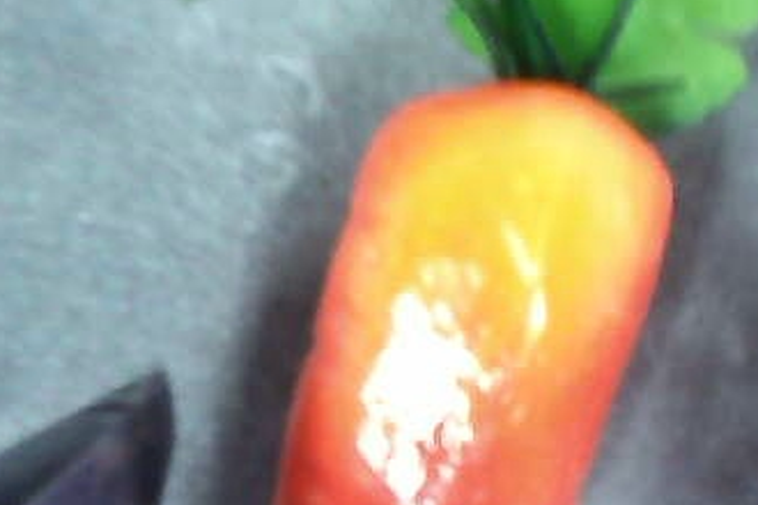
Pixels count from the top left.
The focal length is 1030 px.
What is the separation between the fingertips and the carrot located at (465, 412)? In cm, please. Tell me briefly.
Straight-line range from the fingertips to the carrot located at (465, 412): 2 cm.
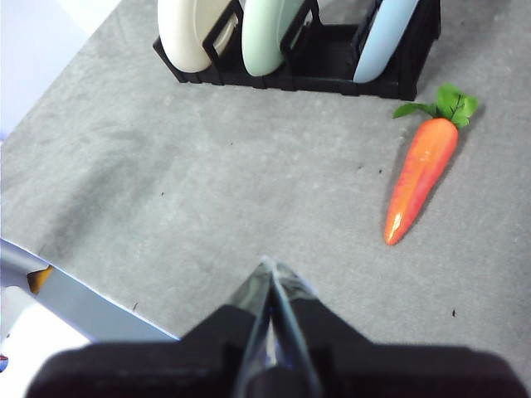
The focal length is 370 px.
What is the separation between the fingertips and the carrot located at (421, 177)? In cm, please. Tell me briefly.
Straight-line range from the fingertips to the carrot located at (421, 177): 28 cm.
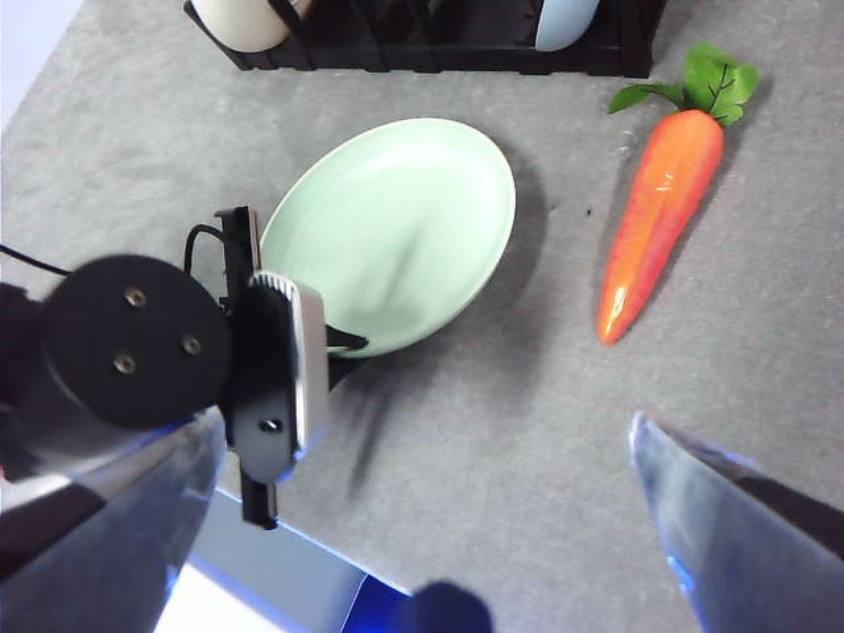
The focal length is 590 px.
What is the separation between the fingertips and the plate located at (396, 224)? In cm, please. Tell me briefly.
Straight-line range from the fingertips to the plate located at (396, 224): 32 cm.
